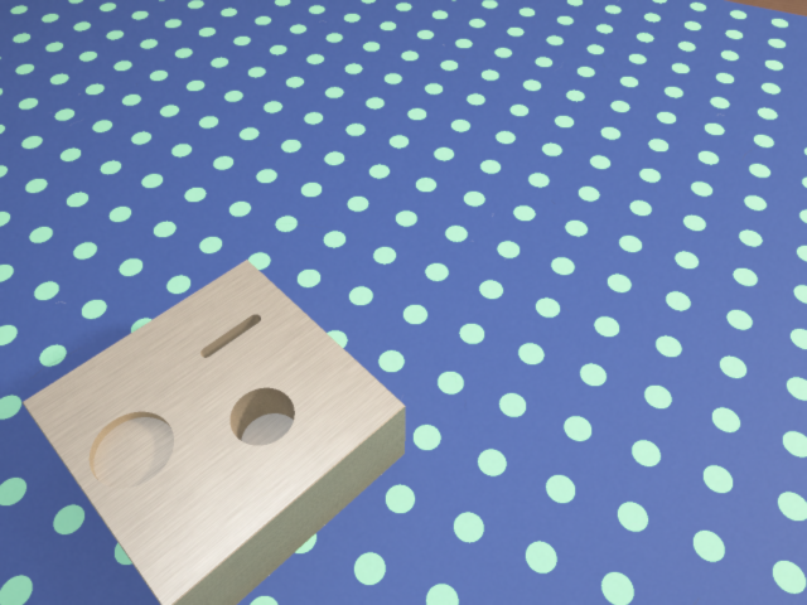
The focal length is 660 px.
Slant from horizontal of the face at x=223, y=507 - 0 deg
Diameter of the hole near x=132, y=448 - 3.7 cm
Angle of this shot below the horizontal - 53 deg
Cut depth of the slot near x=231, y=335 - 0.9 cm
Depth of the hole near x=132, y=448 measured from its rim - 0.6 cm
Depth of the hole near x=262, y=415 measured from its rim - 2.6 cm
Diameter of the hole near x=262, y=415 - 3.0 cm
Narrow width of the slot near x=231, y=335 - 0.6 cm
